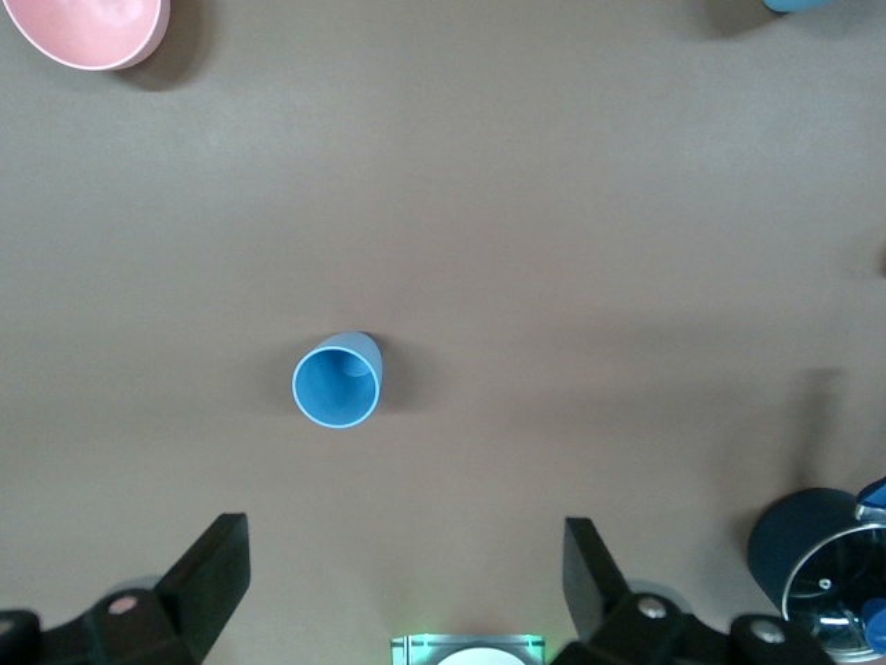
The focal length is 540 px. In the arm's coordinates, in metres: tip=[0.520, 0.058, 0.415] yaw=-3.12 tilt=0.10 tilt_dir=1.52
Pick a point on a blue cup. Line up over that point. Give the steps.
Blue cup: at (337, 380)
Where the gripper would land: (435, 305)
Gap right in the image ≈ -0.103 m
Gap up in the image ≈ -0.075 m
Image right, in the arm's axes = (cos(yaw), sin(yaw)) = (cos(-3.12), sin(-3.12)) = (-1.000, -0.022)
Image up, in the arm's axes = (-sin(yaw), cos(yaw)) = (0.022, -1.000)
Move = gap right * image right + gap up * image up = -0.103 * (-1.000, -0.022) + (-0.075) * (0.022, -1.000) = (0.101, 0.077) m
Goal = tip + move = (0.520, 0.058) + (0.101, 0.077) = (0.621, 0.135) m
Length of the move = sqrt(0.101^2 + 0.077^2) = 0.127 m
Lined up to begin with (within 0.02 m)? 0.127 >= 0.02, so no
